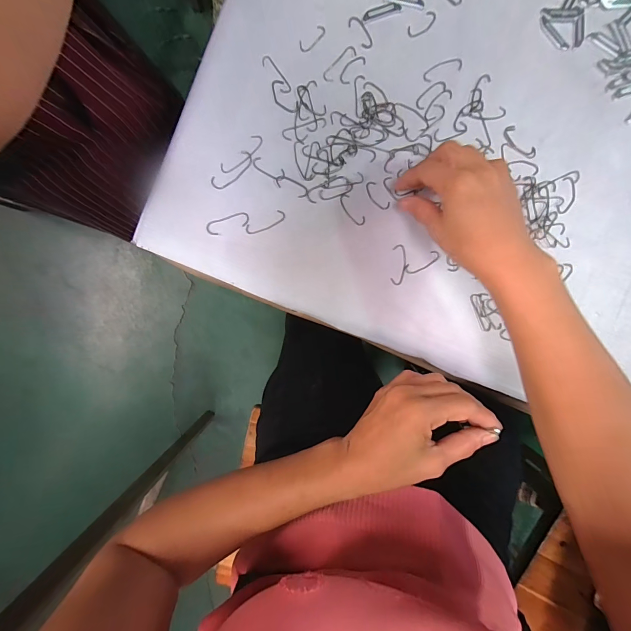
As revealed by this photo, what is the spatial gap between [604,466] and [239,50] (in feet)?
1.509

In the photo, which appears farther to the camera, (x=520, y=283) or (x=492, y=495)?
(x=492, y=495)

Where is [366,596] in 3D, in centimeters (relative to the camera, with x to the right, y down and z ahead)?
(3.1, 17.2, 20.1)

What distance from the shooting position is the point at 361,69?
32.9cm

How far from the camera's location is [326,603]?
18.9 cm

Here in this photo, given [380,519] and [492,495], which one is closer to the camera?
[380,519]

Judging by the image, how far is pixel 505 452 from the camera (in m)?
0.428

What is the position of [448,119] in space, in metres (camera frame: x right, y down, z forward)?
(0.134, -0.198, 0.331)

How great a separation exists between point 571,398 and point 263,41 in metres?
0.410

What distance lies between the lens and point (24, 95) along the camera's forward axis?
186 millimetres

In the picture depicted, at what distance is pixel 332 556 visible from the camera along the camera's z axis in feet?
0.948

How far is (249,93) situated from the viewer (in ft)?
1.076

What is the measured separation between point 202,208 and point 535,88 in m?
0.355

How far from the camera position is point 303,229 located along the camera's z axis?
33.5 cm

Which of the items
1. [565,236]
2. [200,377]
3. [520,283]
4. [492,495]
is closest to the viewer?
[520,283]

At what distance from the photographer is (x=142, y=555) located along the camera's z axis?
9.80 inches

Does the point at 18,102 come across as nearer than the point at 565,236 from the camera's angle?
Yes

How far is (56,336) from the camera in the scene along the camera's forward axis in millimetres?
1169

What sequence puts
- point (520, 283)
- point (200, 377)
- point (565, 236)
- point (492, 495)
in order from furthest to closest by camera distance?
point (200, 377)
point (492, 495)
point (565, 236)
point (520, 283)

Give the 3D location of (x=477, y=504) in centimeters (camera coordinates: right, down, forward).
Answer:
(19.6, 22.9, 39.8)

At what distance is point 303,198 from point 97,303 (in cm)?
104.8

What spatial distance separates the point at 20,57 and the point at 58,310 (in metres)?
1.232

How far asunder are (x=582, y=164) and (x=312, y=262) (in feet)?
0.953
